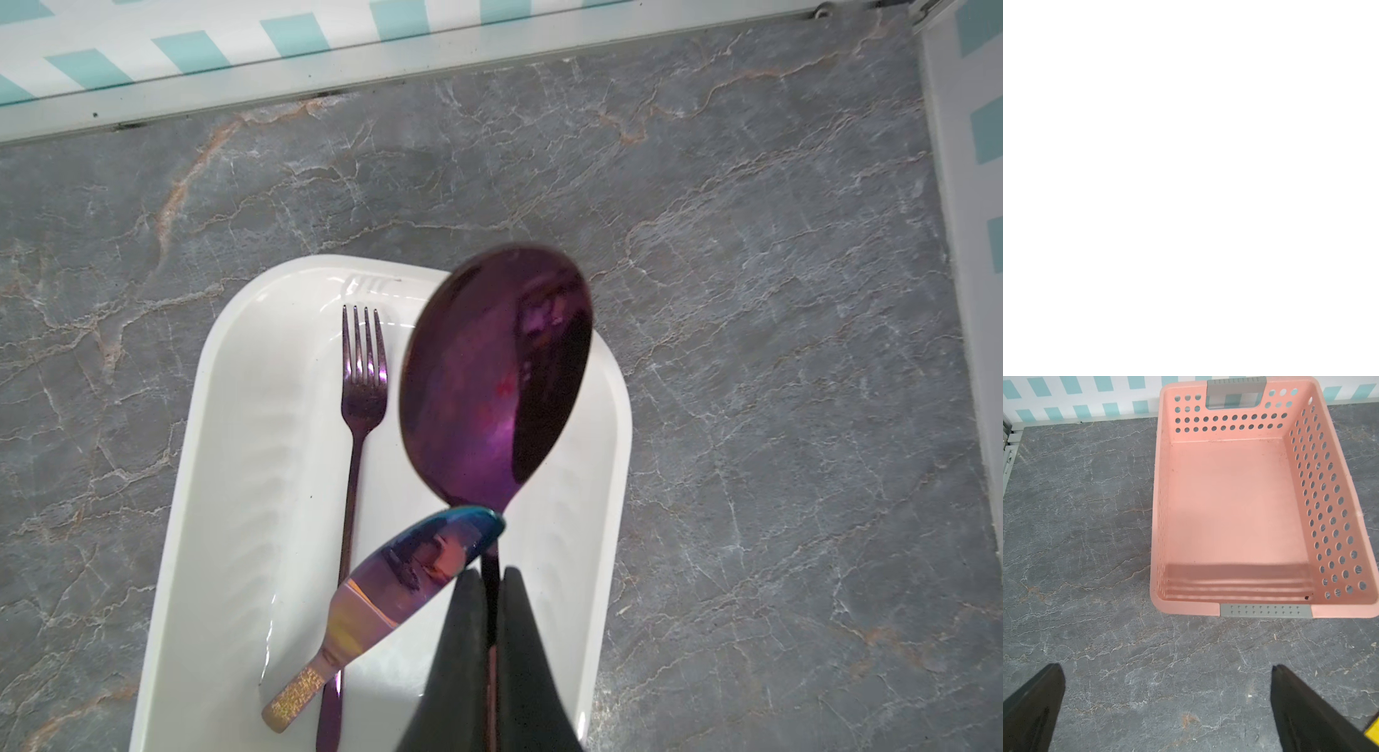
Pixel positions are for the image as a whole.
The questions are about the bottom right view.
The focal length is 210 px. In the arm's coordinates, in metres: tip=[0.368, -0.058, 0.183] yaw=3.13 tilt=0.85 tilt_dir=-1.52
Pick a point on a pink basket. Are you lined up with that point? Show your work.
Pink basket: at (1332, 506)
Where the gripper would land if it went straight down: (1173, 660)
Offset right in the picture: about 0.189 m
Offset up in the picture: about 0.154 m
Picture right, in the arm's axes = (cos(yaw), sin(yaw)) = (cos(3.13), sin(3.13)) = (-1.000, 0.012)
Picture up, in the arm's axes = (-sin(yaw), cos(yaw)) = (-0.012, -1.000)
Move = offset right * picture right + offset up * picture up = 0.189 * (-1.000, 0.012) + 0.154 * (-0.012, -1.000) = (-0.191, -0.152) m
Goal = tip + move = (0.368, -0.058) + (-0.191, -0.152) = (0.177, -0.210) m
Length of the move = sqrt((-0.191)^2 + (-0.152)^2) = 0.244 m
Lined up (within 0.02 m)? 0.244 >= 0.02, so no
